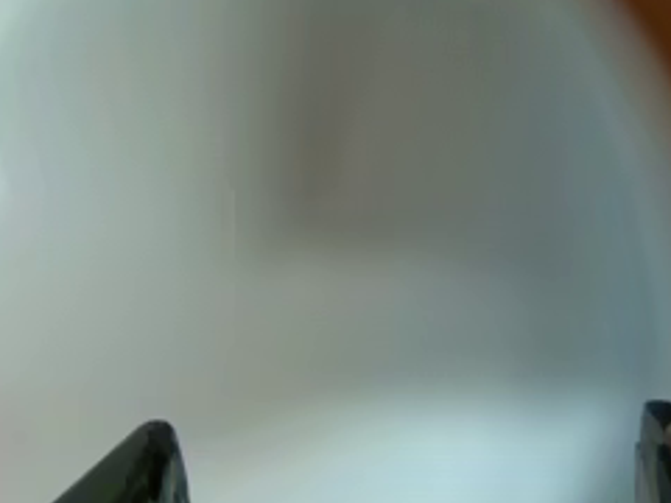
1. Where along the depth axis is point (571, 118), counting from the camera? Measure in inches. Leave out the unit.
6.1
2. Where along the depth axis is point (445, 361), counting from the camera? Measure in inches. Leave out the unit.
6.6
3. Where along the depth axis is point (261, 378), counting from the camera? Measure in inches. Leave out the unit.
7.2
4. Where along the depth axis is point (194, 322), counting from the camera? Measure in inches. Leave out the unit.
7.5
